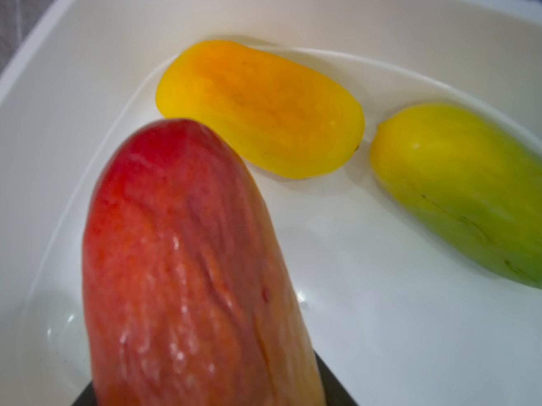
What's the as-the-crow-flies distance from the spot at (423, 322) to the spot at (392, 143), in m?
0.099 m
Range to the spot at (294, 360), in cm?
6.7 cm
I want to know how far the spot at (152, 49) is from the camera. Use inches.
6.5 in
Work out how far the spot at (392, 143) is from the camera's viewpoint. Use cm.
16.7 cm
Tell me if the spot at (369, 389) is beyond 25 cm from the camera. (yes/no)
No
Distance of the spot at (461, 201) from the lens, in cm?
16.0 cm
